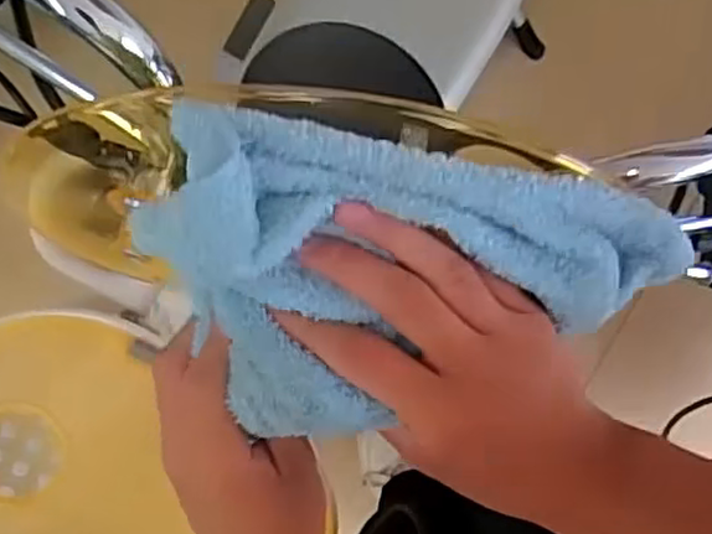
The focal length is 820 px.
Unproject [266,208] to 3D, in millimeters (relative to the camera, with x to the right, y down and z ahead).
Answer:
(-30, -19, 277)

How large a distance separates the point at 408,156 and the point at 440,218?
0.081ft

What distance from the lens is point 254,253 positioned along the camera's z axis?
0.893ft

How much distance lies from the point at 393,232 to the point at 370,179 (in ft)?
0.07

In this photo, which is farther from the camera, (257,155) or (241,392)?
(241,392)

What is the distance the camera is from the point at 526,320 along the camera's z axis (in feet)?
1.02

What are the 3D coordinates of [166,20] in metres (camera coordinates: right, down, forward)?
(-0.350, -0.453, 1.543)

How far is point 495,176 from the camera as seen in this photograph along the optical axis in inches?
10.99

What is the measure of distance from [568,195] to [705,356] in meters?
1.16

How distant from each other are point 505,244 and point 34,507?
597 millimetres

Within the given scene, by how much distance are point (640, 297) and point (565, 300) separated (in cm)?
114.5

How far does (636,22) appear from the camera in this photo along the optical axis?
153.7cm

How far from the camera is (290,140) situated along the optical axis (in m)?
0.27

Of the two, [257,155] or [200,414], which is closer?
[257,155]

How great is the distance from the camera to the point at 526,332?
12.39 inches

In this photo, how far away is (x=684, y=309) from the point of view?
1.35 meters

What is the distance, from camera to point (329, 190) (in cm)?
27.8

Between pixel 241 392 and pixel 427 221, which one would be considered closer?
pixel 427 221

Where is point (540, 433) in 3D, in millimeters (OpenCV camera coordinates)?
(73, 67, 323)

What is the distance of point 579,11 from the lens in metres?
1.58

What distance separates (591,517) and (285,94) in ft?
0.71
